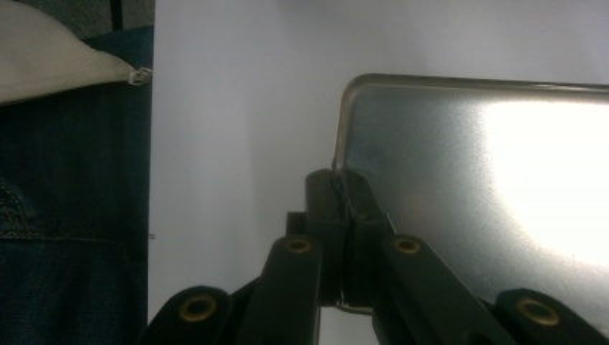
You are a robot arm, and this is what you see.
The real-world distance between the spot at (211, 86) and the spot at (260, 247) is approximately 10.5 cm.
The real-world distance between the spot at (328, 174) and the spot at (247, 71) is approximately 11.2 cm.
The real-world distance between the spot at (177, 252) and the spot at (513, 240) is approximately 17.8 cm.
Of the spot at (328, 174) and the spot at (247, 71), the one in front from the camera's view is the spot at (328, 174).
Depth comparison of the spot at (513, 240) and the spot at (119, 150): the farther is the spot at (119, 150).
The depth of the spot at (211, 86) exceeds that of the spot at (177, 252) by 3.1 cm.
